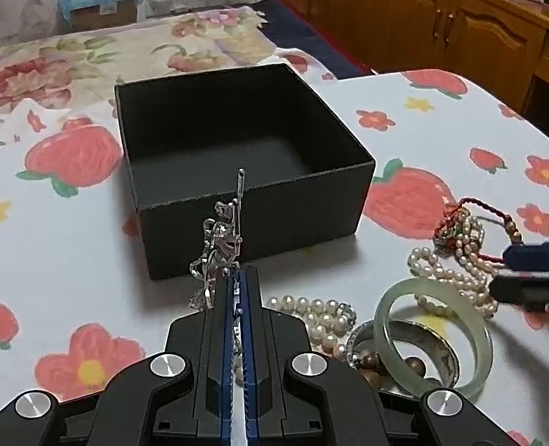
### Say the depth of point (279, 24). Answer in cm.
Maybe 129.0 centimeters.

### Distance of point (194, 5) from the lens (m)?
Maybe 1.940 meters.

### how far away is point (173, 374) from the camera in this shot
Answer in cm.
The camera is 7.7 centimeters from point (173, 374).

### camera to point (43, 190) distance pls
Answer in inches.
10.7 inches.

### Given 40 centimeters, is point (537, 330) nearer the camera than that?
Yes

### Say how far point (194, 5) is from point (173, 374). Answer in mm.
I'd say 2204 millimeters.

